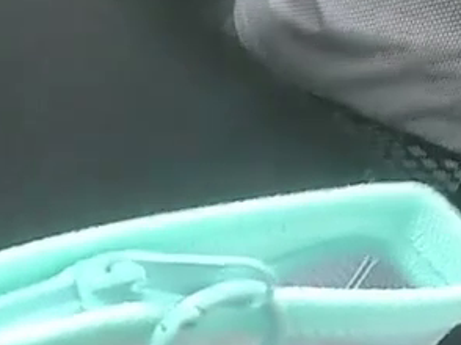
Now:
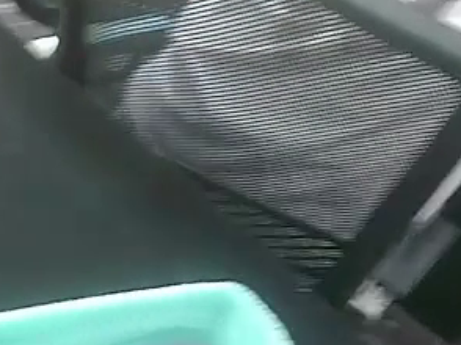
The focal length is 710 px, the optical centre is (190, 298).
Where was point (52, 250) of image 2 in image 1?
[165, 167]
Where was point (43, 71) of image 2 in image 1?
out of view
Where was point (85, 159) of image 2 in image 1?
[197, 73]
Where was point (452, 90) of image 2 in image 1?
out of view
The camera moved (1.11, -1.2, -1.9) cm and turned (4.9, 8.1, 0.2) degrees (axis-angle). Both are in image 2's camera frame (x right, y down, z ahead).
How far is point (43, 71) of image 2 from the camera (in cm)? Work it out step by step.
Same point in image 1: out of view, so can't triangulate
Estimated depth ≈ 61.5 cm
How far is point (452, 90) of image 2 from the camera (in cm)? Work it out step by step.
Same point in image 1: out of view, so can't triangulate
Estimated depth ≈ 54.1 cm
